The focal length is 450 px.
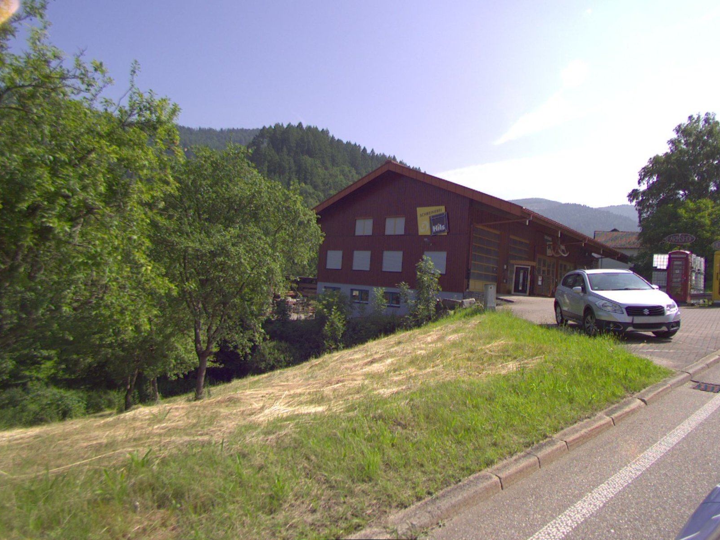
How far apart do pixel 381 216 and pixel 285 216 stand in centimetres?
2254

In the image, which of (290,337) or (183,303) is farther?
(290,337)

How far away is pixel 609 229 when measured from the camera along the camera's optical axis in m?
65.0

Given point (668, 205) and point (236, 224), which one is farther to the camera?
point (668, 205)

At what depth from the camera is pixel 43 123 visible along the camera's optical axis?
484 cm

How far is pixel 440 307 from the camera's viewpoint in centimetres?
2239

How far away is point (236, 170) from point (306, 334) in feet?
60.7

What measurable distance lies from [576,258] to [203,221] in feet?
143

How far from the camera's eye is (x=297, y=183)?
12.1 m

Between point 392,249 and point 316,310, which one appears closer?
point 316,310

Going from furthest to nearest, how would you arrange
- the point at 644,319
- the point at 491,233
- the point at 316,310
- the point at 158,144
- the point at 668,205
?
the point at 668,205 > the point at 491,233 > the point at 316,310 > the point at 644,319 > the point at 158,144

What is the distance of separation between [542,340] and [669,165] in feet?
182

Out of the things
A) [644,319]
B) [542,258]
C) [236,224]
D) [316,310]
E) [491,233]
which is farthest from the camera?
[542,258]

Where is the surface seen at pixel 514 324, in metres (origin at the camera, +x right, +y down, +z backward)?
(4.04, 1.37, -11.60)

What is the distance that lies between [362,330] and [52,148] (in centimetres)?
2135

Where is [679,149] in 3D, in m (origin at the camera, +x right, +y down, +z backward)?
(35.58, -12.94, -48.69)

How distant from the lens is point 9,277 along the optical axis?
592 centimetres

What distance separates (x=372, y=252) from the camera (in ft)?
114

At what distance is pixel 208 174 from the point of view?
44.4 feet

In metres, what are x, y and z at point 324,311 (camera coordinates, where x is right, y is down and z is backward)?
(-2.12, 2.40, -27.04)

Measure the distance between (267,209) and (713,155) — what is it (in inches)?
2178

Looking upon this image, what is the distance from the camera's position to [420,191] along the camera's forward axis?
32021 mm

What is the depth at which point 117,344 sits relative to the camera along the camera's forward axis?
15.2 meters
